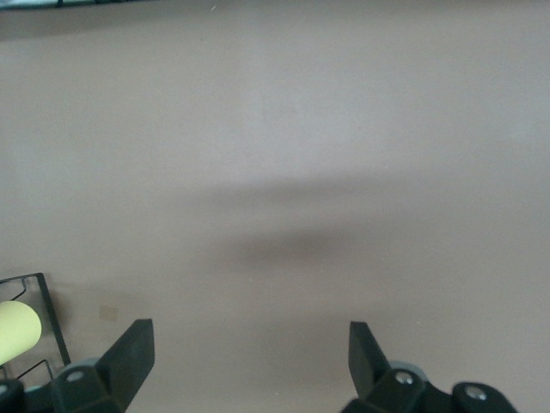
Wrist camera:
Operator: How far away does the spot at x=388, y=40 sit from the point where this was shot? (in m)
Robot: 0.461 meters
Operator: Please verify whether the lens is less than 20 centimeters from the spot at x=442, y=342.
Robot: No
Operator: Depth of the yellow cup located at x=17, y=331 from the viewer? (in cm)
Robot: 43.4 centimeters
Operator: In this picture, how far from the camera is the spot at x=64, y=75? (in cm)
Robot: 48.0 centimeters
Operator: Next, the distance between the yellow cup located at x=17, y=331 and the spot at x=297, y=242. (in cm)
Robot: 39.6 centimeters
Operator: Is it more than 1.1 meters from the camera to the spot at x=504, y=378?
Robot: No
